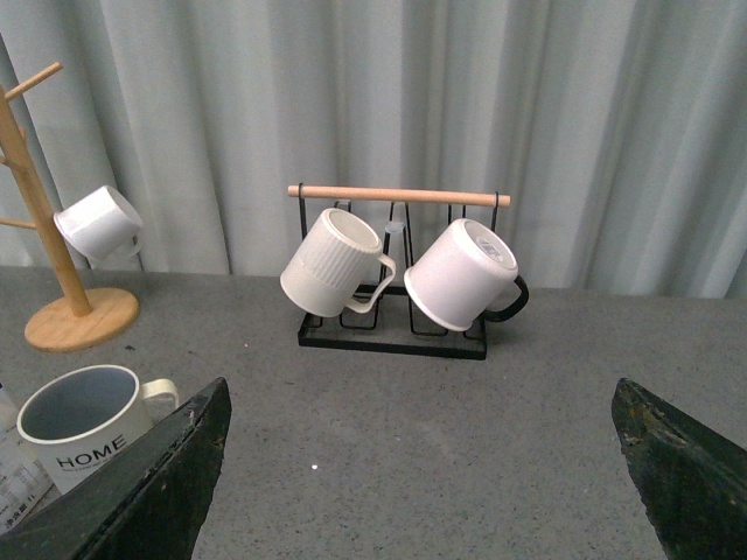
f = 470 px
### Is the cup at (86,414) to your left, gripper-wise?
yes

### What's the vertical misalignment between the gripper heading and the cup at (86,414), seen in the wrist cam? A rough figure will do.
22 centimetres down

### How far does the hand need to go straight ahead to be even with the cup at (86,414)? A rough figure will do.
20 centimetres

